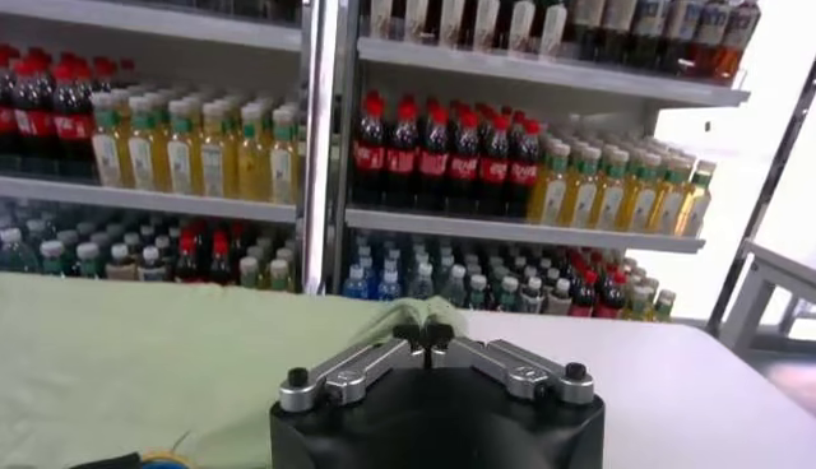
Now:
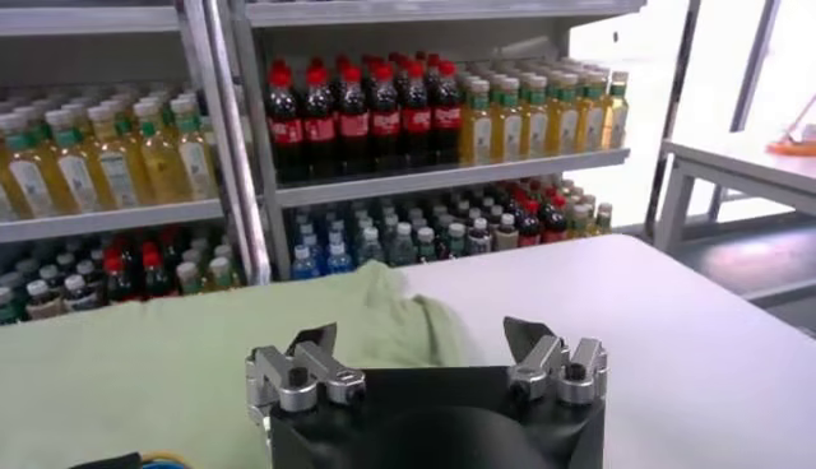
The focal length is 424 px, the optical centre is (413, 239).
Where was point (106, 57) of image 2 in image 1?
[227, 63]
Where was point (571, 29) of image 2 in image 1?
[661, 111]
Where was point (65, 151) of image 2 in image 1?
[175, 136]
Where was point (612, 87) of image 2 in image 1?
[696, 175]
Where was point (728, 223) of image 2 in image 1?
[799, 342]
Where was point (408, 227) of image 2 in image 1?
[462, 271]
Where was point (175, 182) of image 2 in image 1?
[259, 183]
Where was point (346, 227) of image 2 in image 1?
[402, 258]
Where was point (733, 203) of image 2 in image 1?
[813, 321]
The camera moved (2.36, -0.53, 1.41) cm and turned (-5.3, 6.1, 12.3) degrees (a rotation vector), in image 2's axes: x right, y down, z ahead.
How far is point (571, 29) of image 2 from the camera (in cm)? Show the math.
Same point in image 1: (661, 111)
Lens distortion: small
Without the rotation = (661, 111) rotated by (5.3, -6.1, -12.3) degrees = (576, 30)
Parallax in x = 576 - 571 = 5 px, too small to triangulate
Depth by eye ≈ 129.0 cm
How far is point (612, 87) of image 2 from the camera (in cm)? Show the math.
Same point in image 1: (696, 175)
Lens distortion: small
Without the rotation = (696, 175) rotated by (5.3, -6.1, -12.3) degrees = (618, 87)
Parallax in x = 618 - 612 = 6 px, too small to triangulate
Depth by eye ≈ 103.8 cm
